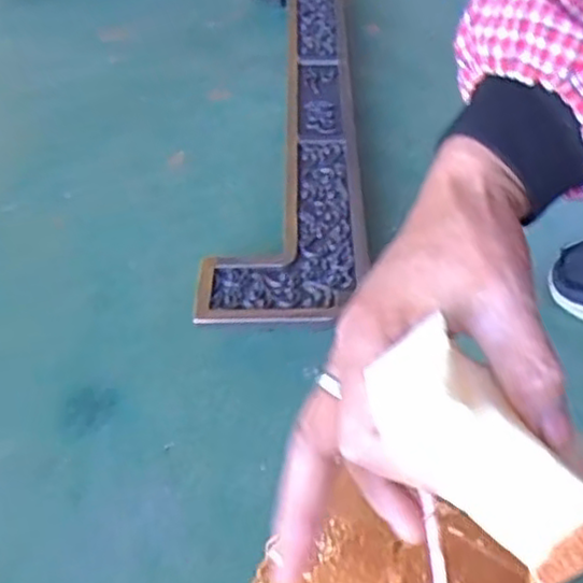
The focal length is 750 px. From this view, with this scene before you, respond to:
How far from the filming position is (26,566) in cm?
46.1

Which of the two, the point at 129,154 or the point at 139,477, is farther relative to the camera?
the point at 129,154

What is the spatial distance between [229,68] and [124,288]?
0.324m

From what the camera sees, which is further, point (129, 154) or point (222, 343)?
point (129, 154)

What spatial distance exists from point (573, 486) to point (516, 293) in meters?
0.063

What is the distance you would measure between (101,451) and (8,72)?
0.515m

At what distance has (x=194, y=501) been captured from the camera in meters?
0.485

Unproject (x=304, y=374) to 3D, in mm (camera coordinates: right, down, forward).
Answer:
(11, 58, 544)

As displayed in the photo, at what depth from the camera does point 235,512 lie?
479 millimetres

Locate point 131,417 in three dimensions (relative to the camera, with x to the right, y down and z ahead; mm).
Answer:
(-108, 85, 530)

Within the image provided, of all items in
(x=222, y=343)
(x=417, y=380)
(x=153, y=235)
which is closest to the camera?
(x=417, y=380)

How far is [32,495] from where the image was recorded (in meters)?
0.492

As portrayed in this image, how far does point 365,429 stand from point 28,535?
30.2cm

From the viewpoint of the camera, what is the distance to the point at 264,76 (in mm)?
800

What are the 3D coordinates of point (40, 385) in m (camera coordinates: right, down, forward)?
(-0.173, 0.064, 0.543)

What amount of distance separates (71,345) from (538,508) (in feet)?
1.332

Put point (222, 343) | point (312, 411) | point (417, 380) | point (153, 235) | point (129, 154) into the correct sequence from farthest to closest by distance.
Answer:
point (129, 154) → point (153, 235) → point (222, 343) → point (312, 411) → point (417, 380)

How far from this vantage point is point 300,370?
0.548 metres

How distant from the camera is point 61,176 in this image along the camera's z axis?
27.56 inches

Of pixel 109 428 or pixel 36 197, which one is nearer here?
pixel 109 428

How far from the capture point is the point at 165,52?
0.857m

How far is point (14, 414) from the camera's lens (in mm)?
528

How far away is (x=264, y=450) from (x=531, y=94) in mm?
308
